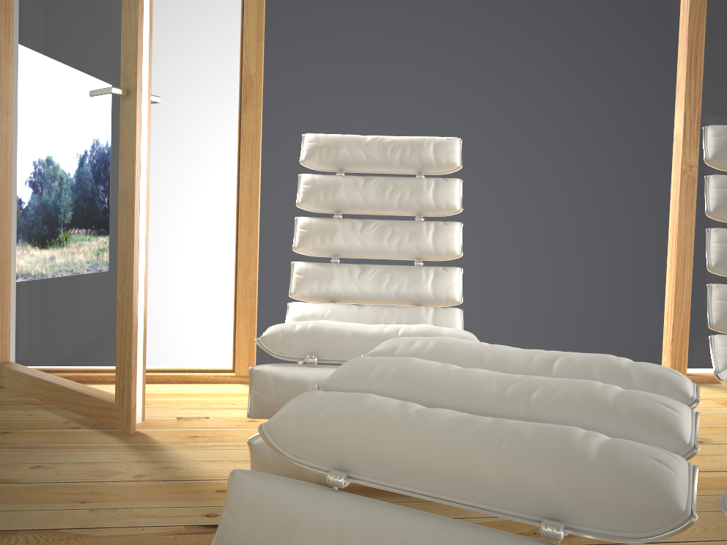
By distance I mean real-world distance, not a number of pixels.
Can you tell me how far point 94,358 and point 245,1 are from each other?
1462 mm

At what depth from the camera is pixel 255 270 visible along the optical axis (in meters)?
2.59

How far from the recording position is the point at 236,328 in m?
2.60

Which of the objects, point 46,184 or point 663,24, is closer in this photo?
point 46,184

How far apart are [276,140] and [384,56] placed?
56 centimetres

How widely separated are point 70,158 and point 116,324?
587mm

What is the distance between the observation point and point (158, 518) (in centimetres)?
140

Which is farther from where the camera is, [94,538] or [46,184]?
[46,184]

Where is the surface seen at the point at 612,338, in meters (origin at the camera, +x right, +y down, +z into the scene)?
(1.09, 0.29, 2.84)

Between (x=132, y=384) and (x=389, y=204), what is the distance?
99 centimetres

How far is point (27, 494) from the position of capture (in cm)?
150

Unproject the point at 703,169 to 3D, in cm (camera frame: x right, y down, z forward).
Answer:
(149, -45, 284)

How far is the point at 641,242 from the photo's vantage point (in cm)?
283

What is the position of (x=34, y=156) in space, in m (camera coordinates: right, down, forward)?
(-1.13, -0.40, 2.23)

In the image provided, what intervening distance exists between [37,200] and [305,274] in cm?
97

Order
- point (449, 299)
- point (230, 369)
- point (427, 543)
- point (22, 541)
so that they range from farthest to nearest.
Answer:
point (230, 369) → point (449, 299) → point (22, 541) → point (427, 543)

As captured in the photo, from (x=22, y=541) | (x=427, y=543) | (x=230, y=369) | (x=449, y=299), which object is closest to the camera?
(x=427, y=543)

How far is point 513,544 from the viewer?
712 millimetres

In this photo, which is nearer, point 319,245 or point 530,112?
point 319,245

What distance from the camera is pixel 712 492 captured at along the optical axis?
1.65m

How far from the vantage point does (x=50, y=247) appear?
2179mm

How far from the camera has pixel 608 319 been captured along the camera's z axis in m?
2.83

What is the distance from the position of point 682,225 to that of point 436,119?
1.18m
